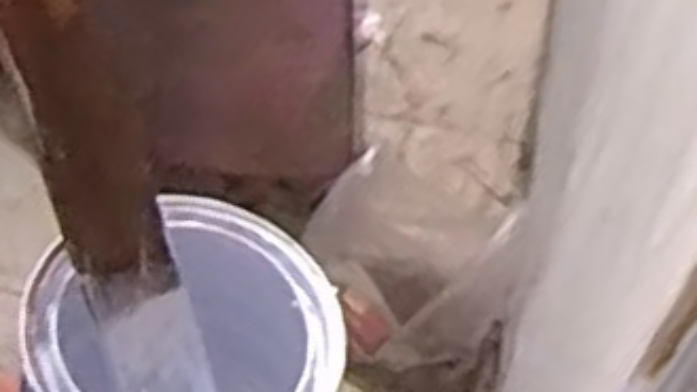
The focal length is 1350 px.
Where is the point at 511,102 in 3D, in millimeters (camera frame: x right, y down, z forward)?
(238, -137, 2051)

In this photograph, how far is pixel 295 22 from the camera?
5.558 ft

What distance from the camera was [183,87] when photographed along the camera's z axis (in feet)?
5.444

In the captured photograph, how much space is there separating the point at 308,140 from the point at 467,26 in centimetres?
53.8

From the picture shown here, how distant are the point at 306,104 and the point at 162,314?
1242mm

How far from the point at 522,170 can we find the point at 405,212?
346 mm

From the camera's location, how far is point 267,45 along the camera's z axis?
168.4 centimetres

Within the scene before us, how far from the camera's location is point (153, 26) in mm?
1663

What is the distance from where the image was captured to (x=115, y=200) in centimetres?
43.6

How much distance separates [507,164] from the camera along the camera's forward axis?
78.18 inches

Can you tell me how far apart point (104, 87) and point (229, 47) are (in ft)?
4.135

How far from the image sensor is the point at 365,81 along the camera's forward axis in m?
2.076

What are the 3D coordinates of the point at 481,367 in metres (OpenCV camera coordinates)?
(0.170, 0.222, 1.768)

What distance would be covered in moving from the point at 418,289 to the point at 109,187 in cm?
132.1

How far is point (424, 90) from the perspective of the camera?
2.072 metres

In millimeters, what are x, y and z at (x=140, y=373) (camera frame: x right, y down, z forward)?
(-71, 61, 459)

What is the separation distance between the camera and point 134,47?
1647mm
